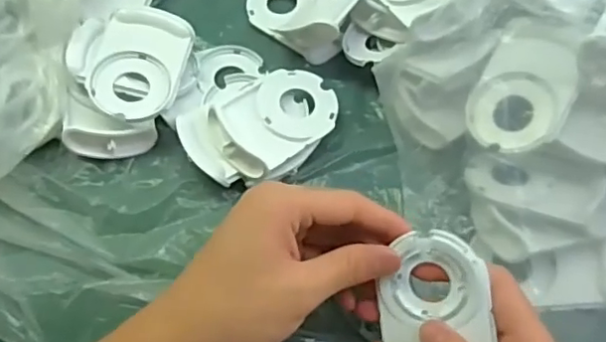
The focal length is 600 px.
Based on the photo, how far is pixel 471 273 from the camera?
293mm

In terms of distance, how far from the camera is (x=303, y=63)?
442 millimetres

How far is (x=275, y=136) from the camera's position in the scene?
38.3 centimetres

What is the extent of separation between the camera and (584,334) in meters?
0.348

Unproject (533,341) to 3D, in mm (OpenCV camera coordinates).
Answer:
(107, 79, 278)

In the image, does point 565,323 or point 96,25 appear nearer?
point 565,323

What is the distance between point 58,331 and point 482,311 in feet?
0.757

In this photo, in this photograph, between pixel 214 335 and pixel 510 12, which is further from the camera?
pixel 510 12

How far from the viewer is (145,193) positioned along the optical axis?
1.267 feet

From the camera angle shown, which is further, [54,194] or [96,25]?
[96,25]

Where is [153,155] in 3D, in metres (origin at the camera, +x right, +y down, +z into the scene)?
(-0.102, -0.010, 0.408)

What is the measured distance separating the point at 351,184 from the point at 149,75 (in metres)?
0.153

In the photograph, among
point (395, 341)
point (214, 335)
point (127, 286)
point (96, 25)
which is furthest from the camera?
point (96, 25)

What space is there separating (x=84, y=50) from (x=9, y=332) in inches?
7.31

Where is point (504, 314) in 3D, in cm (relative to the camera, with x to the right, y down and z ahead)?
(9.7, 7.0, 29.1)

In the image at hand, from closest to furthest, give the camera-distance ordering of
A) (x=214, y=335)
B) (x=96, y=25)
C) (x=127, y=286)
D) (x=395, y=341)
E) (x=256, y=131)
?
(x=214, y=335), (x=395, y=341), (x=127, y=286), (x=256, y=131), (x=96, y=25)

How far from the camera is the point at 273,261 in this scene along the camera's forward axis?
0.277 m

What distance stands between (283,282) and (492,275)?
0.340ft

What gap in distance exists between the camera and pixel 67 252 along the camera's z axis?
0.365 m

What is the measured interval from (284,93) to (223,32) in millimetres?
87

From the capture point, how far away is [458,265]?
294mm

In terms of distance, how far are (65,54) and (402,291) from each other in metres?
0.266

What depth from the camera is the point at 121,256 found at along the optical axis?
36.6cm
